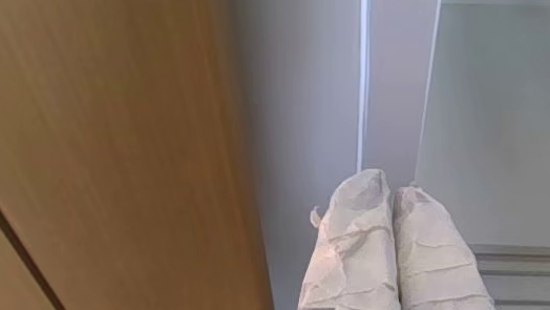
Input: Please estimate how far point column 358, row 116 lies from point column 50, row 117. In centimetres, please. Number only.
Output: 24.3
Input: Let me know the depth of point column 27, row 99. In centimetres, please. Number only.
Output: 34.9
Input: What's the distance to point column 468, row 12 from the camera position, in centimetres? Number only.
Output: 109.5
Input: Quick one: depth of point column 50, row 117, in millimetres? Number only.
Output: 357
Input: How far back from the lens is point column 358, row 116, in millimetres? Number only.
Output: 523
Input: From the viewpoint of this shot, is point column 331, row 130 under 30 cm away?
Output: no
